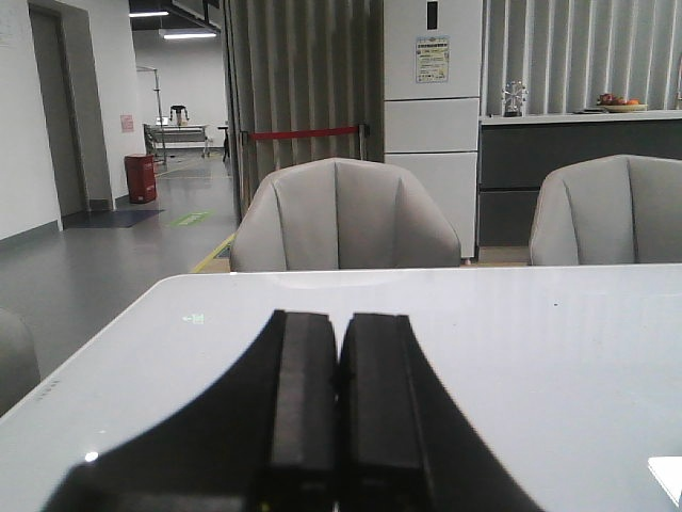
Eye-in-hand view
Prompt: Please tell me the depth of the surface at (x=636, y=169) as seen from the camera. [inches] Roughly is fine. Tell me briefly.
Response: Estimated at 43 in.

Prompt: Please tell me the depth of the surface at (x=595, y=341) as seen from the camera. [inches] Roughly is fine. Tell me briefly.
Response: Estimated at 24 in.

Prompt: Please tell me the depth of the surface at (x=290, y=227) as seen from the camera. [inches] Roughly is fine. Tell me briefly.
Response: Estimated at 46 in.

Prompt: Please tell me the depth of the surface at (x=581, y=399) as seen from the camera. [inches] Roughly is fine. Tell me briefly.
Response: Estimated at 20 in.

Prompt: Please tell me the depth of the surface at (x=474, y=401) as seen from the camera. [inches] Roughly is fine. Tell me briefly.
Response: Estimated at 20 in.

